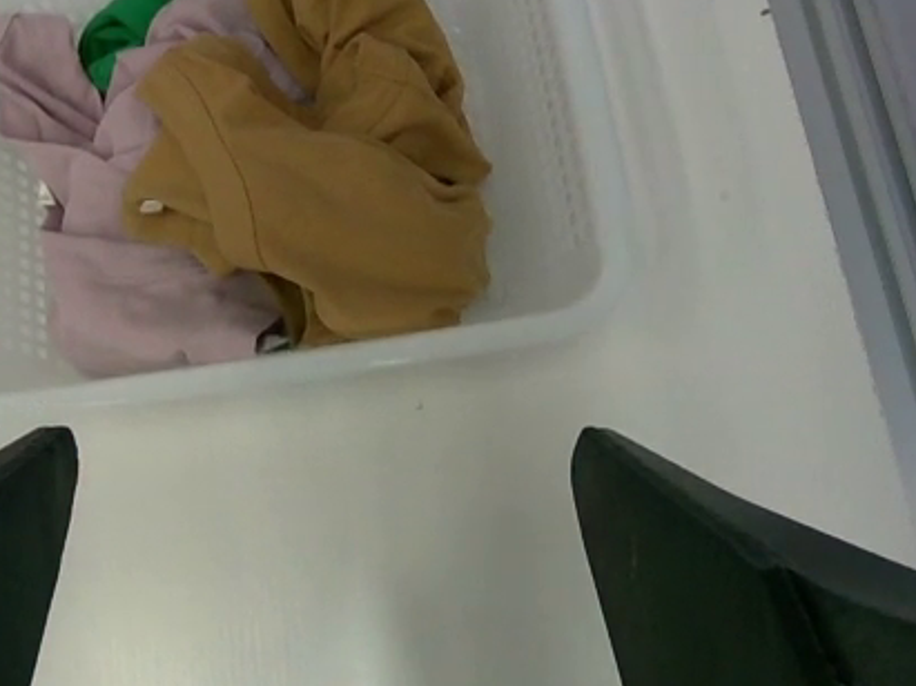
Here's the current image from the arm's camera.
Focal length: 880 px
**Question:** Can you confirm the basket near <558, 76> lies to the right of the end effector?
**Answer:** Yep.

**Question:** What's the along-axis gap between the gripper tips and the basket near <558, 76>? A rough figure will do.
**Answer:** The fingertips would come level with the basket near <558, 76> after a forward move of 29 cm.

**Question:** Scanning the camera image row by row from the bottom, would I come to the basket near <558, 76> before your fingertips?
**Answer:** Nope.

